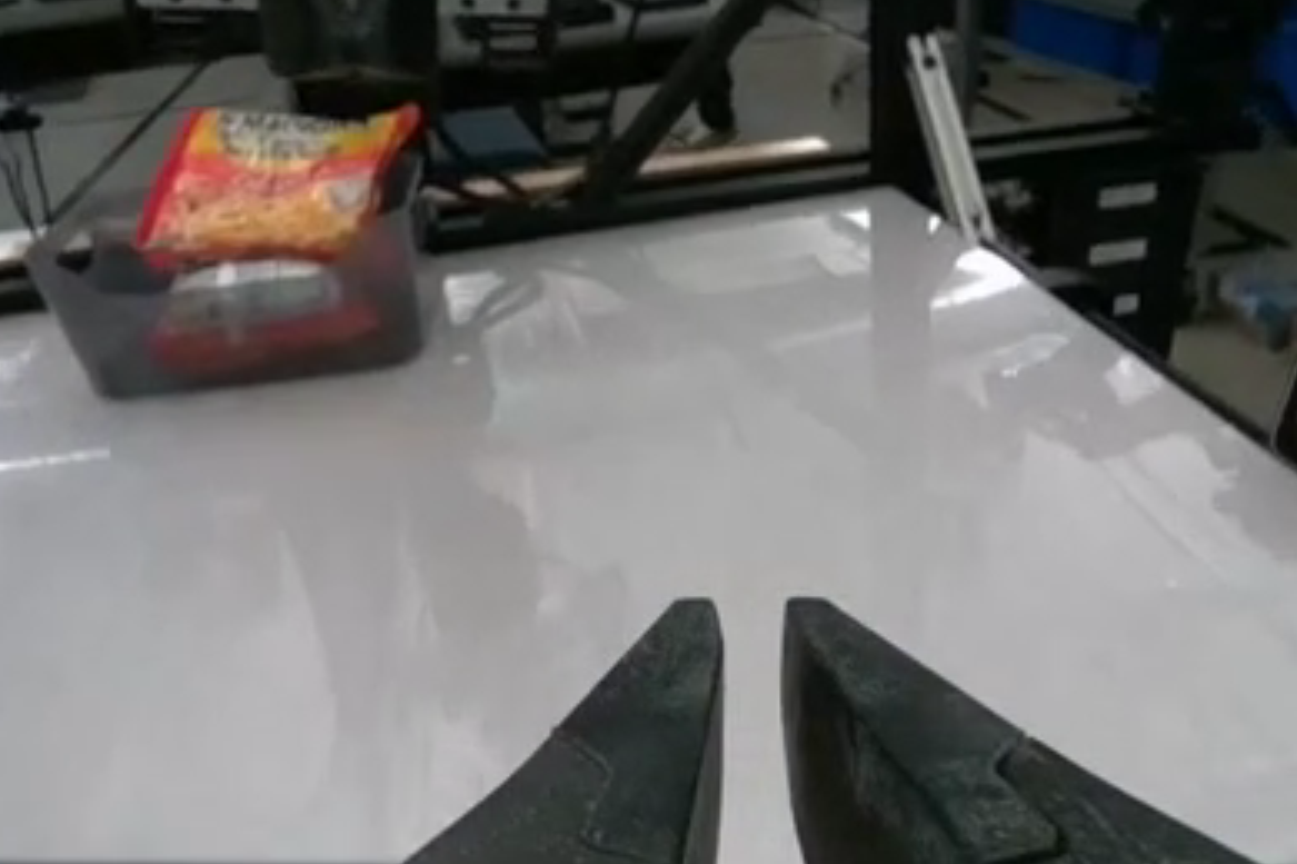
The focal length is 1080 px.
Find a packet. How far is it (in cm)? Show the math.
Pixel: (268, 181)
Endpoints: (150, 190), (380, 187)
Span in the image = sqrt((380 - 150)**2 + (190 - 187)**2) = 230 px
Real span ~ 13.1 cm
Distance from the camera = focal length * real span / span in the image = 1080 * 13.1 / 230 = 61.5 cm
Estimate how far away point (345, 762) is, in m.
0.33
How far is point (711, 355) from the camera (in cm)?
55.9
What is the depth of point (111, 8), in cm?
99.3
